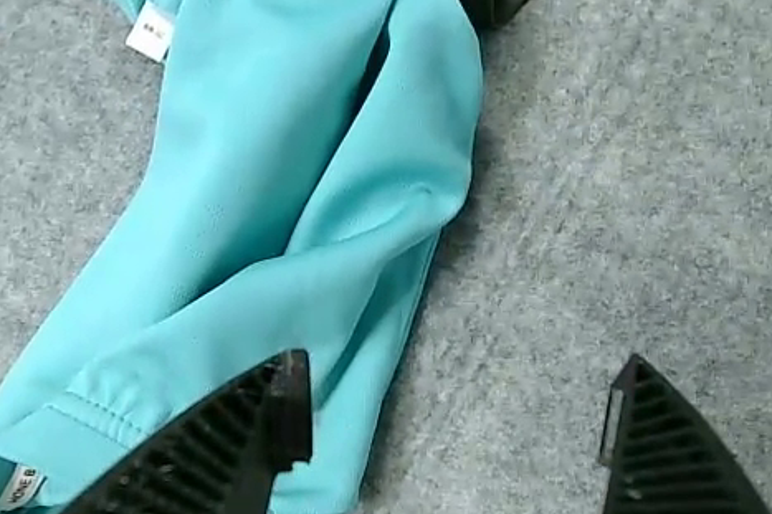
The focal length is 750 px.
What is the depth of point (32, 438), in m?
0.233
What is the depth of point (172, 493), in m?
0.096
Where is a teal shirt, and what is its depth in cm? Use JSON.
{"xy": [308, 176], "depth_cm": 23.1}
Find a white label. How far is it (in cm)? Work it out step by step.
Position in the image: (149, 38)
Edges: (142, 53), (163, 12)
Apparent size = sqrt((163 - 142)^2 + (53 - 12)^2) = 46 px
Real size ≈ 1.5 cm
Depth = focal length * real size / apparent size = 750 * 1.5 / 46 = 24.5 cm
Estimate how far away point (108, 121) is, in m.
0.301
